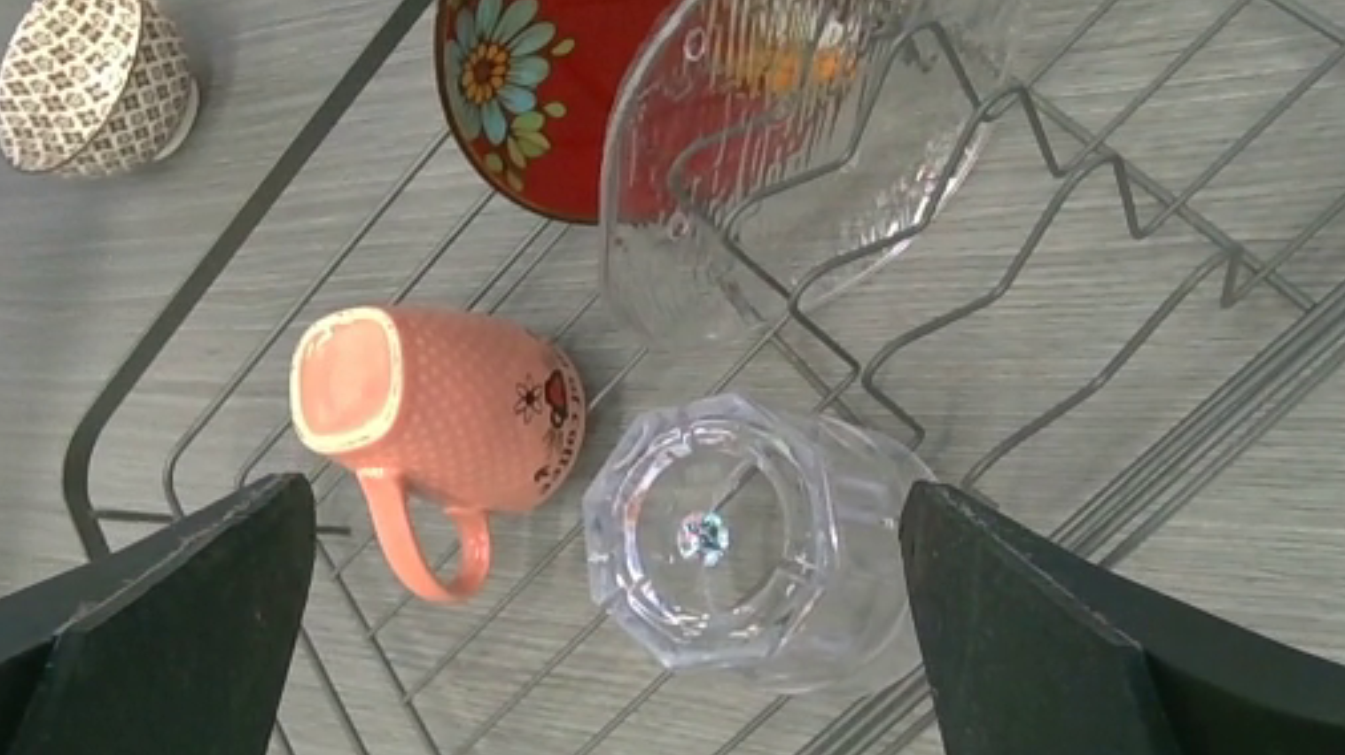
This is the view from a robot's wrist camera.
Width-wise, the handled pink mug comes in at 10 centimetres.
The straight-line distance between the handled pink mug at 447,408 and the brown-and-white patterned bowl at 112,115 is 29 centimetres.
